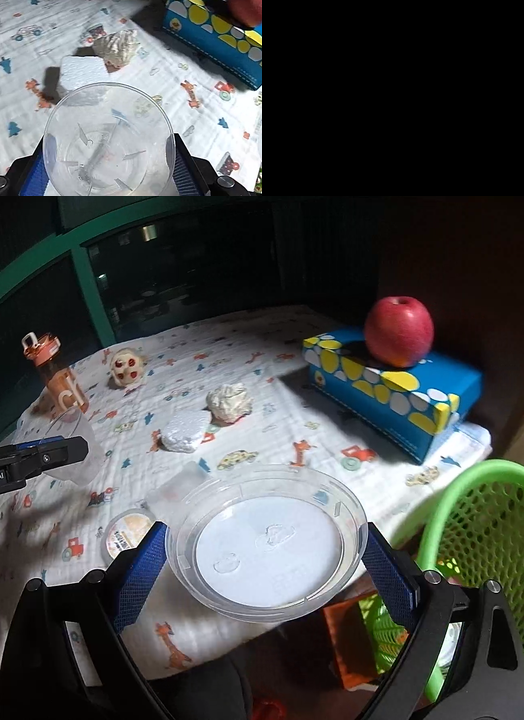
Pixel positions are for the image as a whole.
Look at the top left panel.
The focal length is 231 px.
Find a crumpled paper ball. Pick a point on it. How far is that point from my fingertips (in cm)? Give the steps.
Where the fingertips would meet: at (109, 140), depth ≈ 13.1 cm
Crumpled paper ball: at (116, 46), depth ≈ 30.3 cm
Forward = object depth − fingertip depth = 30.3 − 13.1 = 17.2 cm
Right of the fingertips ≈ 0.9 cm
Down from the fingertips ≈ -7.9 cm
Distance = √(forward² + right² + down²) = √(17.2² + 0.9² + (-7.9)²) = 18.9 cm
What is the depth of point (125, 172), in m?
0.108
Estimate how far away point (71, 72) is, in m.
0.281
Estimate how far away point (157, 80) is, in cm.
33.5
